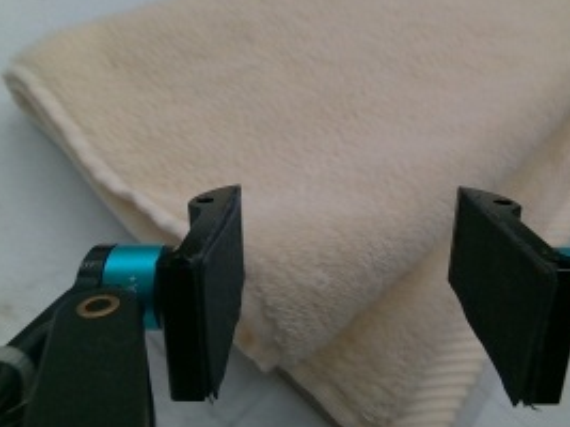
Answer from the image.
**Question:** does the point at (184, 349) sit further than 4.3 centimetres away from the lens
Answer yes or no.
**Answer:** yes

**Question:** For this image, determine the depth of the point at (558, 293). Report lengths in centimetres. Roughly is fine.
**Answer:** It's about 7 centimetres away.

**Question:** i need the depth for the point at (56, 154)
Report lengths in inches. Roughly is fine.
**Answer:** 7 inches.

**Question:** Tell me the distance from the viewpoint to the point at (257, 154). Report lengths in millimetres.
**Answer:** Maybe 177 millimetres.

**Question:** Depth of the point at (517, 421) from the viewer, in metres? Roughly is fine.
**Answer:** Approximately 0.13 metres.

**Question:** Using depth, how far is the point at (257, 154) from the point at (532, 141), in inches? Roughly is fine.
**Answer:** Somewhere around 5 inches.

